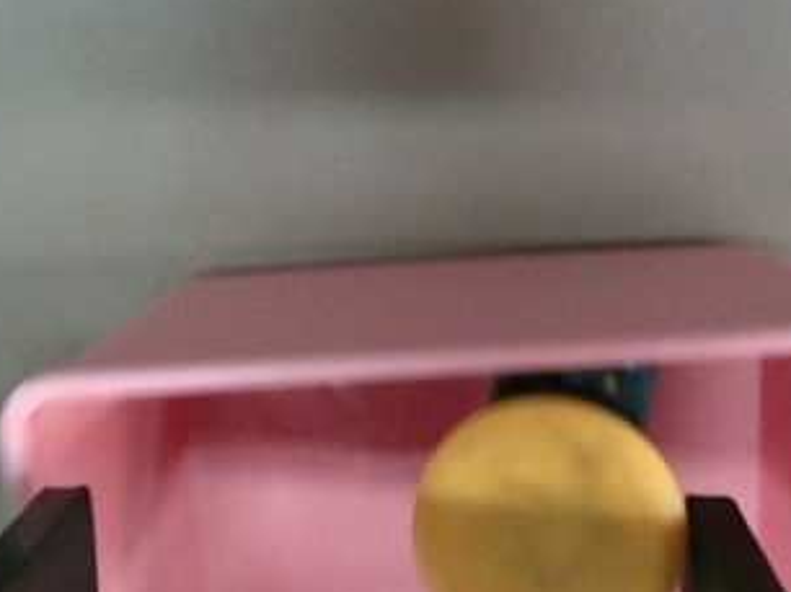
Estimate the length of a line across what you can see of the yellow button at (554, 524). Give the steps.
True size ~ 3.8 cm
Edge pixels: (414, 534), (685, 516)
Apparent size = sqrt((685 - 414)**2 + (534 - 516)**2) = 272 px
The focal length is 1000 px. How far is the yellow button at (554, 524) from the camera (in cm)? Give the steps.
Depth = focal length * true size / apparent size = 1000 * 3.8 / 272 = 14.0 cm
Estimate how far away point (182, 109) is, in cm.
20.9
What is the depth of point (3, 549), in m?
0.130
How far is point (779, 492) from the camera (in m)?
0.220
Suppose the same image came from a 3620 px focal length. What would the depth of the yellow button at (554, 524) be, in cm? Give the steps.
Depth = focal length * true size / apparent size = 3620 * 3.8 / 272 = 50.6 cm
